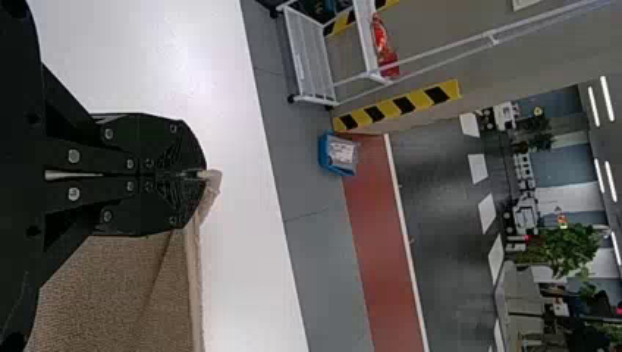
> Work out whether the point at (534, 333) or the point at (107, 336) is the more distant one. Reply in plain English.
The more distant is the point at (534, 333).
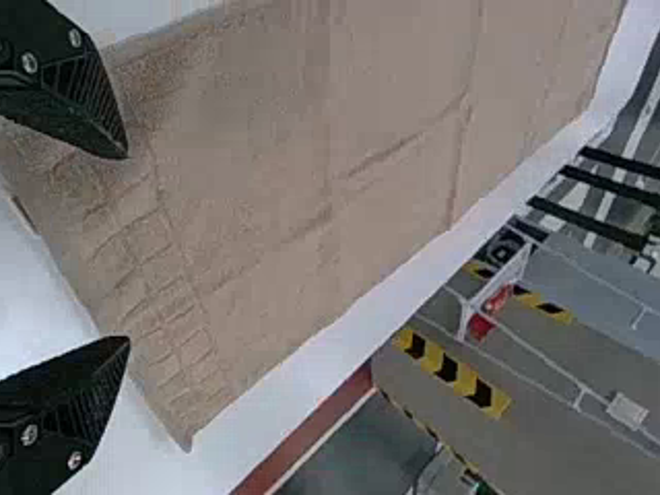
> Work out whether the point at (79, 254) or the point at (359, 312) is the more distant one. Reply in plain English.
The more distant is the point at (359, 312).
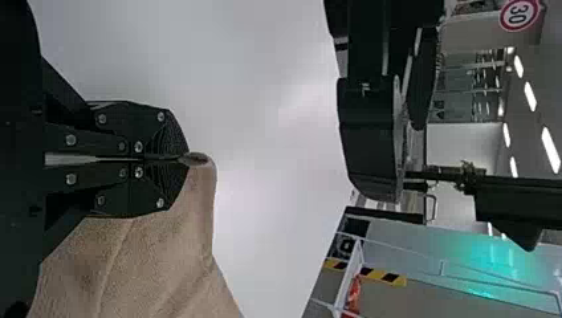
> Work out whether the point at (142, 52) or the point at (473, 243) is the more distant one. Reply in plain English.
The more distant is the point at (473, 243).
